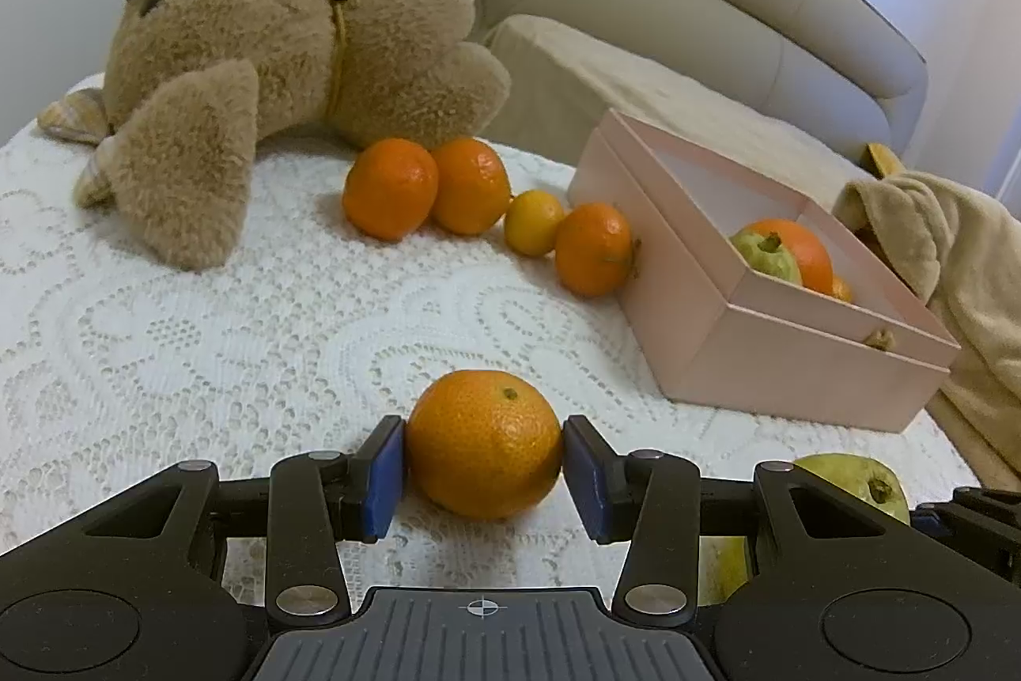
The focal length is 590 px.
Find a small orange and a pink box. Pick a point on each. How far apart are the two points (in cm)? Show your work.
Small orange: at (471, 200), depth ≈ 27.7 cm
Pink box: at (731, 336), depth ≈ 22.3 cm
Offset in the image plane ≈ 12.1 cm
Depth offset = 27.7 − 22.3 = 5.4 cm
Distance = √(offset in the image plane² + depth offset²) = √(12.1² + 5.4²) = 13.3 cm
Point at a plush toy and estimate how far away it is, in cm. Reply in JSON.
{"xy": [239, 43], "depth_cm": 21.7}
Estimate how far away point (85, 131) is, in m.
0.230
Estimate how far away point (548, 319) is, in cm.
25.8
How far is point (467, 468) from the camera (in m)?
0.129
